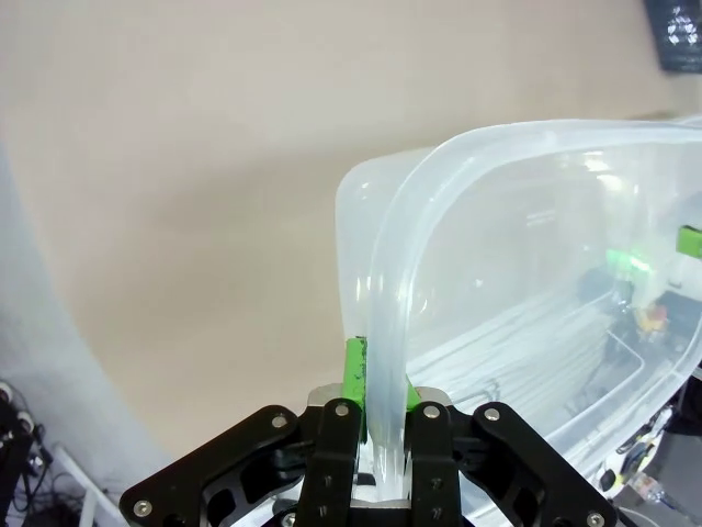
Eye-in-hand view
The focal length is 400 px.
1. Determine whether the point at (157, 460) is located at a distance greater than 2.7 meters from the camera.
no
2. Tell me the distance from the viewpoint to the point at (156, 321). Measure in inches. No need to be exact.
around 14 inches
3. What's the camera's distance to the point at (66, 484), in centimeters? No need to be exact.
around 124 centimeters
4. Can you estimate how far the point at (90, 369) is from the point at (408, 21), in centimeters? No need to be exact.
around 141 centimeters
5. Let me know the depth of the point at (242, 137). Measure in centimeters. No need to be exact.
around 34 centimeters
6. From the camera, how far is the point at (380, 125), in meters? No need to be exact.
around 0.38 meters
